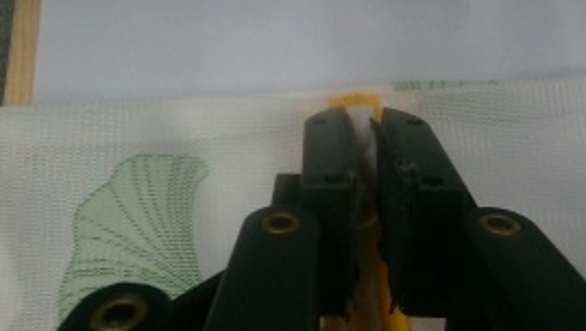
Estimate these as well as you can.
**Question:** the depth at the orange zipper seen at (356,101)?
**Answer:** Somewhere near 10.4 centimeters.

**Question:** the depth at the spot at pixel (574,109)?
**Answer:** Somewhere near 11.8 centimeters.

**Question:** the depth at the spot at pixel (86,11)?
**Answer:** Somewhere near 12.9 centimeters.

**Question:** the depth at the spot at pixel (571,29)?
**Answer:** Somewhere near 12.3 centimeters.

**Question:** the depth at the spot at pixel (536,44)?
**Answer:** Somewhere near 12.2 centimeters.

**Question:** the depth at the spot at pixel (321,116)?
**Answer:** Somewhere near 9.5 centimeters.

